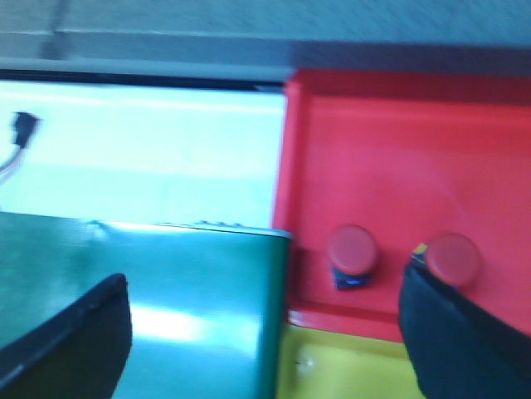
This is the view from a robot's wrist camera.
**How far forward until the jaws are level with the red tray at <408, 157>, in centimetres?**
28.8 centimetres

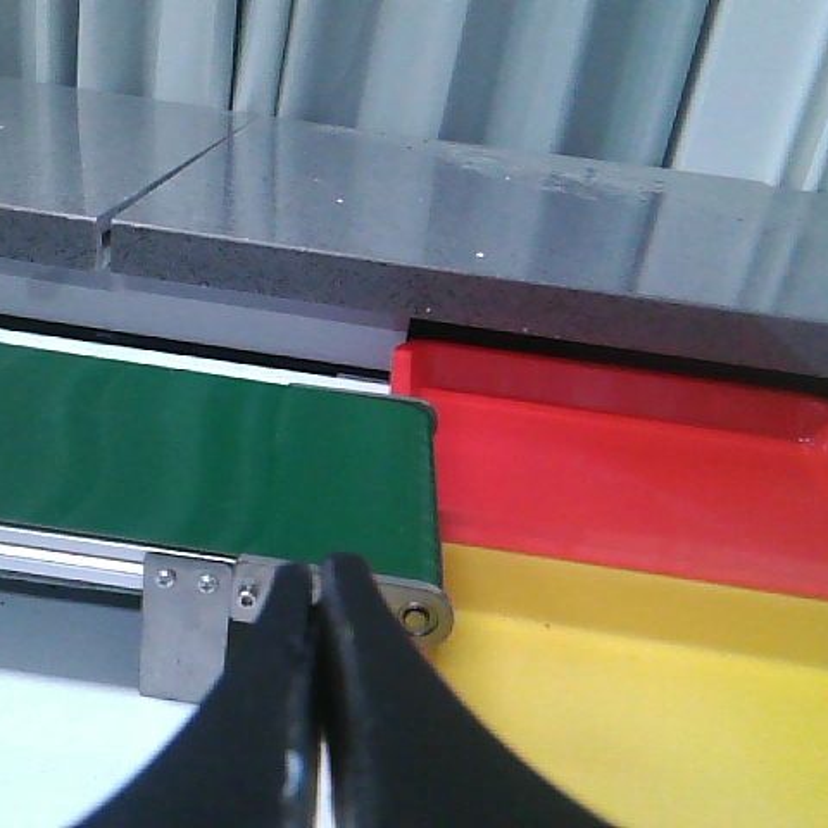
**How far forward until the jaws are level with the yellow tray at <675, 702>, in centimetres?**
19.6 centimetres

